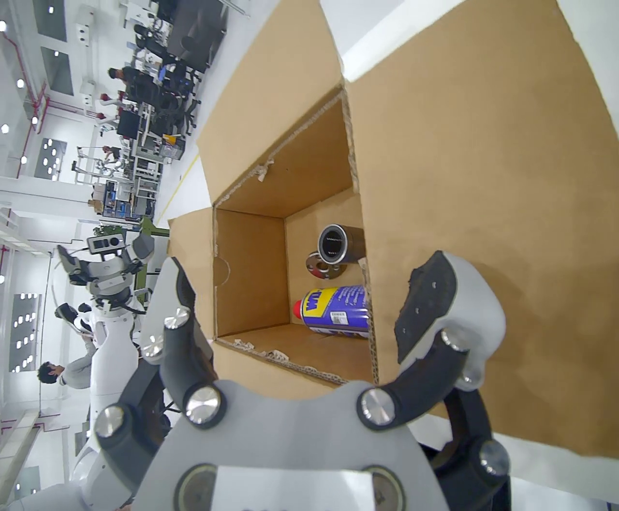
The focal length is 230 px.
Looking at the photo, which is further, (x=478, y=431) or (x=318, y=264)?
(x=318, y=264)

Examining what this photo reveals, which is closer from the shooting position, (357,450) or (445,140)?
(357,450)

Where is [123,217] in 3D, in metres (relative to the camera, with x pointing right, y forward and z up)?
(-3.993, 4.942, 0.674)

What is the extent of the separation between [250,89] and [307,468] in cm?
32.3

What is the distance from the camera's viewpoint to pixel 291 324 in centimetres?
45.2

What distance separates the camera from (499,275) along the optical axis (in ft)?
0.32

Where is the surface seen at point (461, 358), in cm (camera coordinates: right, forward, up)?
(4.6, 6.5, -3.2)

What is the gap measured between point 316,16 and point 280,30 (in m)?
0.05

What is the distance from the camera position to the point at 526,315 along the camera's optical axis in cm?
9.0

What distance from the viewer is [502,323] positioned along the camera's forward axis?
69 mm

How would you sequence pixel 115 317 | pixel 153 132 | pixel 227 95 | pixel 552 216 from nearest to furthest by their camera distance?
pixel 552 216
pixel 227 95
pixel 115 317
pixel 153 132

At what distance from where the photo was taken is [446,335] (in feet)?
0.23

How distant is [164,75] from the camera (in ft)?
11.54

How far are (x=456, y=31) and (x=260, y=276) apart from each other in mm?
403

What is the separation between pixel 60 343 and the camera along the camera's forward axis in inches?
155.73

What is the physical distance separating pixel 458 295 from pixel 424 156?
0.09 m

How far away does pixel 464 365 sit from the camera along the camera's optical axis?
7.0 centimetres

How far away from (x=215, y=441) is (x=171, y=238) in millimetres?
464

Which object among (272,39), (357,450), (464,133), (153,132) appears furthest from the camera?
(153,132)

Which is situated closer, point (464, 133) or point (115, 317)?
point (464, 133)

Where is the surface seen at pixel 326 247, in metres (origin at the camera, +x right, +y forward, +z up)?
(0.030, 0.310, 0.000)

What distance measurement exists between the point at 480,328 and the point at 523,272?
0.04 m

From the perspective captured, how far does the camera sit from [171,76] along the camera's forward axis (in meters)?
3.52
